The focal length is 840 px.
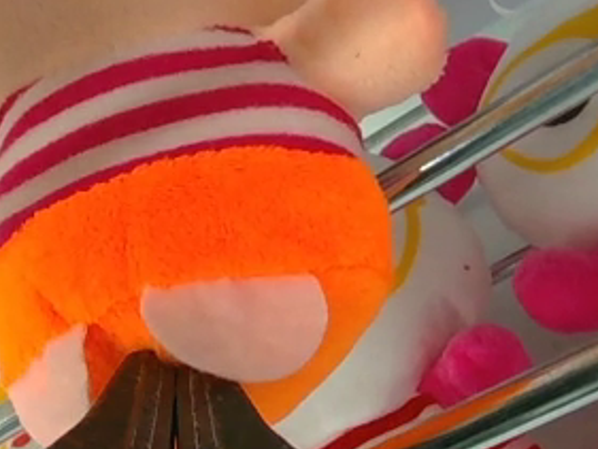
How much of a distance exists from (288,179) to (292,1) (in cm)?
4.9

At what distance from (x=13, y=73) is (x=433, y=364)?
17.2 cm

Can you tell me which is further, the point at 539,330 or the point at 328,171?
the point at 539,330

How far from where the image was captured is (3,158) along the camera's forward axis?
0.530 ft

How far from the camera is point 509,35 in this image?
32.3cm

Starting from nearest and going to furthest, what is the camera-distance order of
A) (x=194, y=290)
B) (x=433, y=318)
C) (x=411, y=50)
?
(x=194, y=290) < (x=411, y=50) < (x=433, y=318)

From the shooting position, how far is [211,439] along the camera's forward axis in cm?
9.8

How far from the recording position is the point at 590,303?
0.896ft

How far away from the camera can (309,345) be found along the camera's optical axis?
135 millimetres

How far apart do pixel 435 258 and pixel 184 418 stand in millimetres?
188

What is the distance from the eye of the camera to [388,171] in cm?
19.5

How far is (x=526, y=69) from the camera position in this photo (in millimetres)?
286

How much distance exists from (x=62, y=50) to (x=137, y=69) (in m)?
0.021

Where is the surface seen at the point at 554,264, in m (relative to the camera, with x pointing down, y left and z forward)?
(0.013, -0.078, 0.273)

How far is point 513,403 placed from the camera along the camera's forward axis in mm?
161

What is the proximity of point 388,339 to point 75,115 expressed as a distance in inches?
6.16

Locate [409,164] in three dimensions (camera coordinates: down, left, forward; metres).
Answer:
(-0.013, -0.024, 0.194)

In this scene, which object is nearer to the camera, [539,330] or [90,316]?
[90,316]

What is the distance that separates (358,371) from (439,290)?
0.123 ft

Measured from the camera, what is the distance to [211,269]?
5.27 inches

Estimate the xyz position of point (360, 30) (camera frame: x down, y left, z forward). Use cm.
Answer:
(-3.5, -1.1, 15.4)

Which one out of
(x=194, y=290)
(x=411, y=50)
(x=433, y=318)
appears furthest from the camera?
(x=433, y=318)
